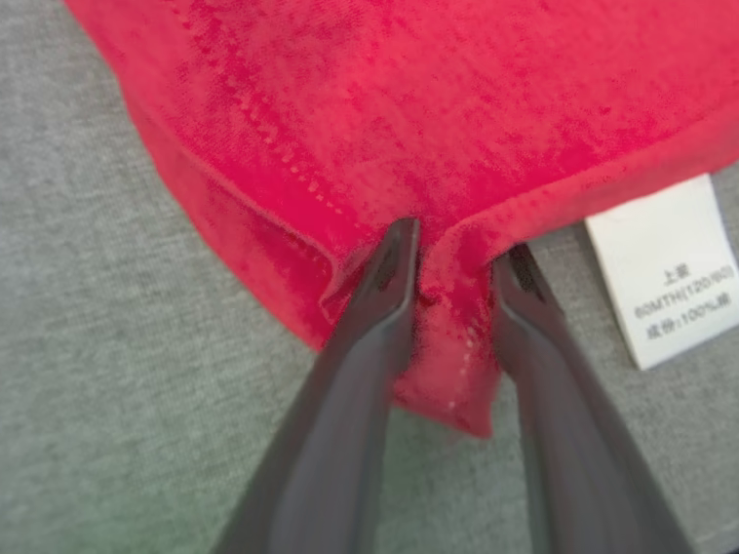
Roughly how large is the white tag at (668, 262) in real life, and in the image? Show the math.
Actual size ≈ 3.0 cm
Edges: (647, 197), (695, 344)
Apparent size = √((695 - 647)² + (344 - 197)²) = 155 px
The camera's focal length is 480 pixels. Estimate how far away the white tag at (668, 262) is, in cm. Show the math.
Distance = focal length × actual size / apparent size = 480 × 3.0 / 155 = 9.3 cm
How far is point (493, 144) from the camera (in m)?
0.09
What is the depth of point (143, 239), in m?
0.08
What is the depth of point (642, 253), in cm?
9.2
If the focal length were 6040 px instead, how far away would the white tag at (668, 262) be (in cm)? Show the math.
Distance = focal length × actual size / apparent size = 6040 × 3.0 / 155 = 116.9 cm
